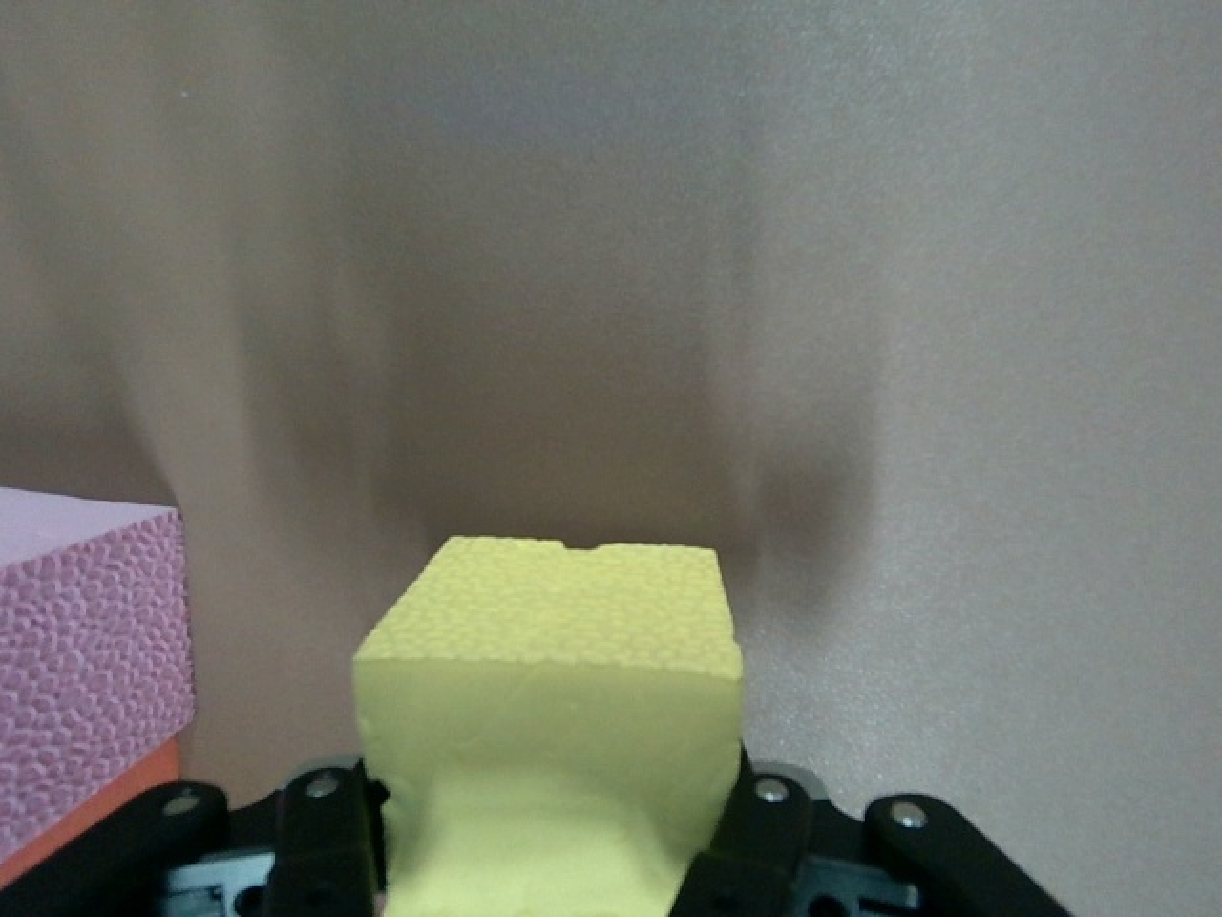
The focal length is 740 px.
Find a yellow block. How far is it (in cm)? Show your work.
Pixel: (548, 688)
Opposite edges: (359, 726), (739, 726)
Apparent span = 739 - 359 = 380 px
True span: about 5.8 cm
Depth = focal length * true span / apparent span = 740 * 5.8 / 380 = 11.3 cm
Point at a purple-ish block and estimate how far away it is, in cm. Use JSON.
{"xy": [96, 640], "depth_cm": 16.5}
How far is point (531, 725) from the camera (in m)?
0.111
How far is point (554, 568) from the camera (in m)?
0.148
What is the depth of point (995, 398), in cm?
15.4
